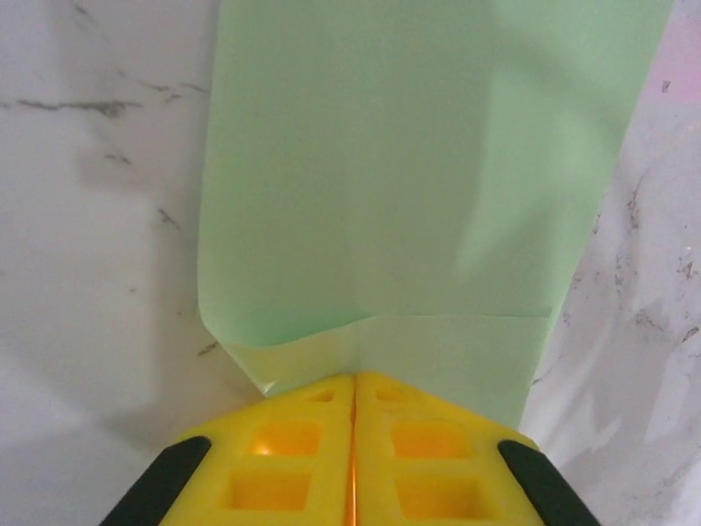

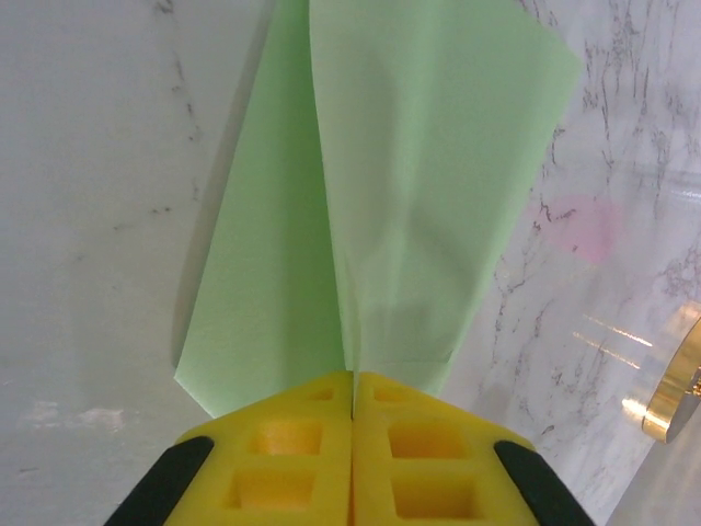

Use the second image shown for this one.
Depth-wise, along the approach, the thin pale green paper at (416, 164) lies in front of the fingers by 0.042 m.
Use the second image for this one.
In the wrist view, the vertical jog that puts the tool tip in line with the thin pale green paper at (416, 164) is 0.039 m up.
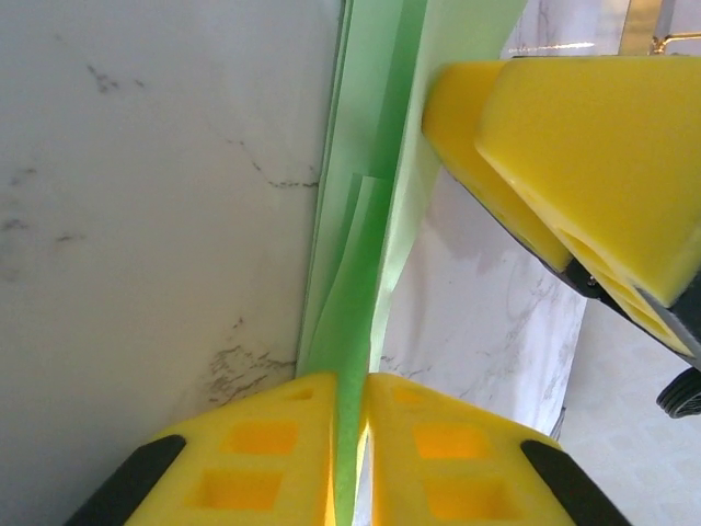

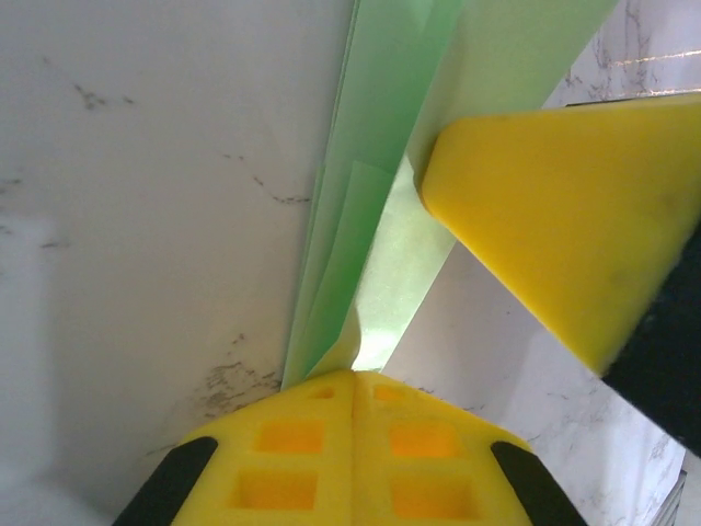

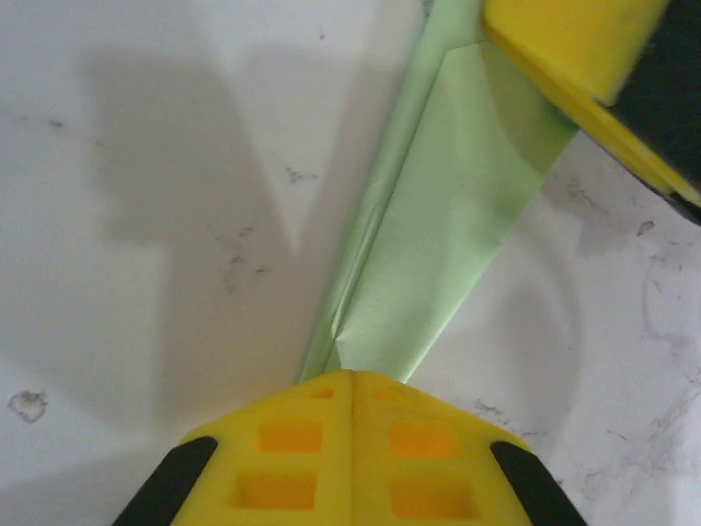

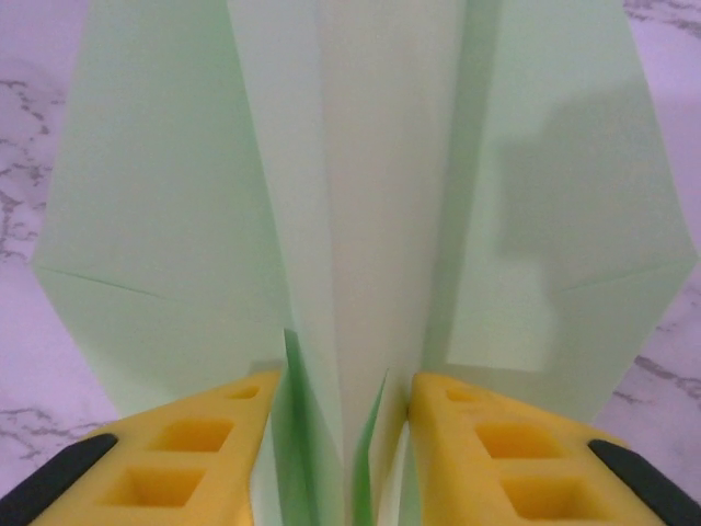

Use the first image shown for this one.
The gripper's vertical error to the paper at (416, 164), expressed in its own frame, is 0.048 m up.
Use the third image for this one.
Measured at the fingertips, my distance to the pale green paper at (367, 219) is 0.039 m.
